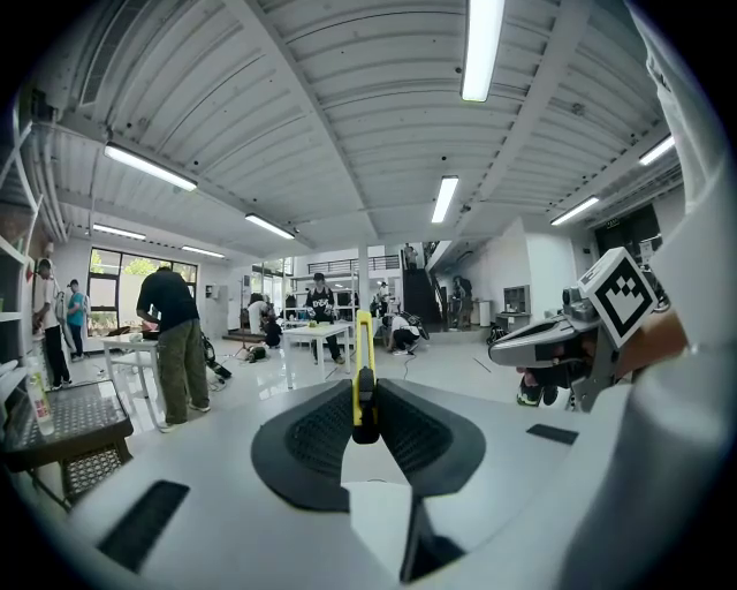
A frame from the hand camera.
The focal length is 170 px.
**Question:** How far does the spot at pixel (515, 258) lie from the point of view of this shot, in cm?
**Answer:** About 317.9 cm from the camera.

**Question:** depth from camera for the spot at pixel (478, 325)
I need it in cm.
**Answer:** Maybe 449.1 cm.

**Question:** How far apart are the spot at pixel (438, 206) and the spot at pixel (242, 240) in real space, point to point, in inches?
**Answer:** 176.2 in or so.

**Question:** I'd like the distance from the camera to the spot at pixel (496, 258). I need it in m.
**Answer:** Close to 3.959 m.

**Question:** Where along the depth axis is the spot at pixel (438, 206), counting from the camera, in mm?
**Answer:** The depth is 2296 mm.

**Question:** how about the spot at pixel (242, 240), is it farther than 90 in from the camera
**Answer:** Yes.

